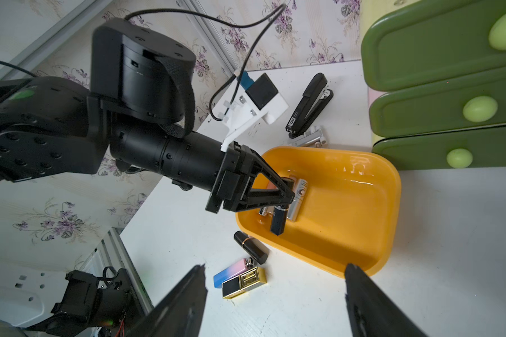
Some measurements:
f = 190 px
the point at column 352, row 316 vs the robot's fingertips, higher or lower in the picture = lower
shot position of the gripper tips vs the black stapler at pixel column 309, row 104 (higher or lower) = lower
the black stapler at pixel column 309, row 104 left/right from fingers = 8.4 cm right
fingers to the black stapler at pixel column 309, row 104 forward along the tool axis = 38.7 cm
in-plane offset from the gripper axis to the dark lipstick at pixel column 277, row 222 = 0.7 cm right, then 9.4 cm down
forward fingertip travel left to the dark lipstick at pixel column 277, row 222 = 14.2 cm
